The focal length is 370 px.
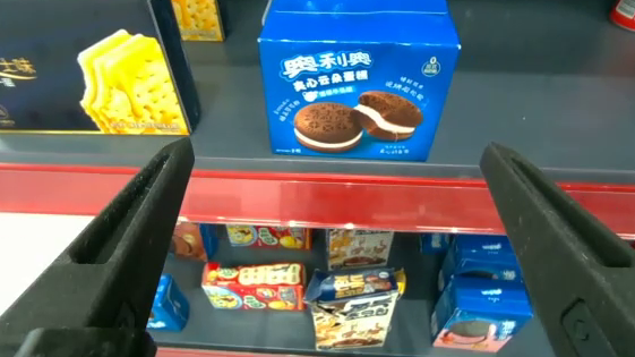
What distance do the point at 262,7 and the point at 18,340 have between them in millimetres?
433

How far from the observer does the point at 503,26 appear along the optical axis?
15.66 inches

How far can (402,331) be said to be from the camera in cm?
58.3

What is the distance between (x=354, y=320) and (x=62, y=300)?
477 millimetres

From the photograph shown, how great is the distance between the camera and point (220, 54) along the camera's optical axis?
36.2 centimetres

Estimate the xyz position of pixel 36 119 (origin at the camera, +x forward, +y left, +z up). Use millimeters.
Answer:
(272, 213, 45)

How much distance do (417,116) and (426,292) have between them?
0.466m

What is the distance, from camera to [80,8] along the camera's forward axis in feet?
0.700

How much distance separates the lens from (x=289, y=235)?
655mm

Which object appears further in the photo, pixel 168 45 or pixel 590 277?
pixel 168 45

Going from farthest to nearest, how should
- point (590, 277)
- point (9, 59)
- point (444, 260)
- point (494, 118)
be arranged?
point (444, 260), point (494, 118), point (9, 59), point (590, 277)

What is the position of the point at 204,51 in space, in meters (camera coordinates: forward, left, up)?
(0.365, 0.114, 0.127)

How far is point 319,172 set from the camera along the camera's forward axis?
259 mm

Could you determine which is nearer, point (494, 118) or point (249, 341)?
point (494, 118)

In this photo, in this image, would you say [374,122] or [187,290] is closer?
[374,122]

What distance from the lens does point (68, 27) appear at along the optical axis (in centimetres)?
22.2

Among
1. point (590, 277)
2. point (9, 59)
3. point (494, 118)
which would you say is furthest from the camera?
point (494, 118)

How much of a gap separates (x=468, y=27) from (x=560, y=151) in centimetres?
18.9

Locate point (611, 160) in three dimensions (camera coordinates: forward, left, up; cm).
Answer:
(26.6, -20.9, 1.3)

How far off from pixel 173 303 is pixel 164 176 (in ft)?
1.704

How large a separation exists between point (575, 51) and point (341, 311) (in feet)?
1.268

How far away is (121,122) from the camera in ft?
0.892

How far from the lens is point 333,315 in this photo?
487mm
